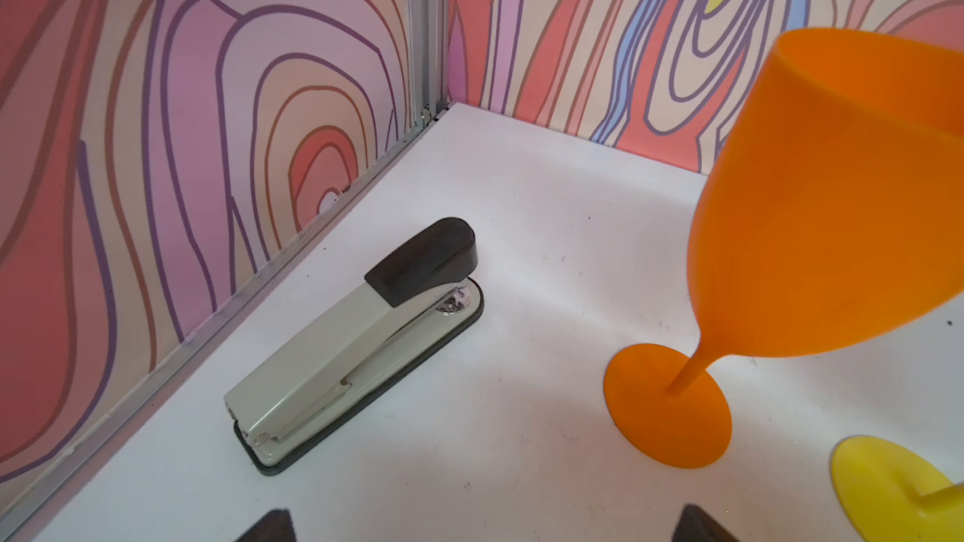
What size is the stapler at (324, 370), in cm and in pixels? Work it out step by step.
Physical span ≈ 14.2 cm
Opposite edges: (238, 438), (475, 254)
Apparent span = √((475 - 238)² + (438 - 254)²) = 300 px
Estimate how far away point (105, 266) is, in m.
0.22
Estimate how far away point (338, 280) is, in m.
0.26
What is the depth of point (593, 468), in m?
0.20
